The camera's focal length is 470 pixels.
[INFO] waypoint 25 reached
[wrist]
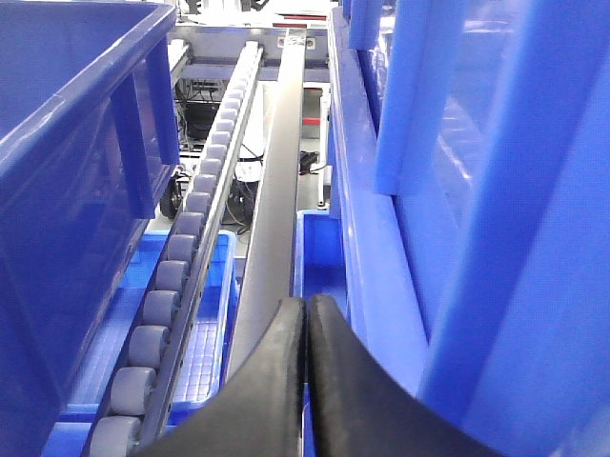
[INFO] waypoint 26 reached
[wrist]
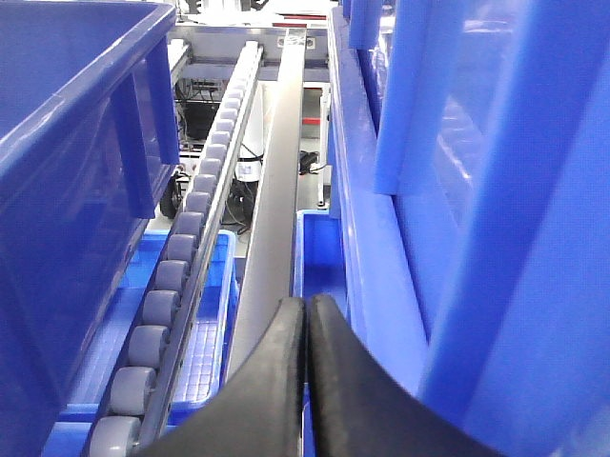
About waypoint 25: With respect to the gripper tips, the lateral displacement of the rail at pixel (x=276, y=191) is 1.1 inches to the left.
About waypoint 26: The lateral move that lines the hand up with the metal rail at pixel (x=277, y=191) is 1.0 inches to the left.
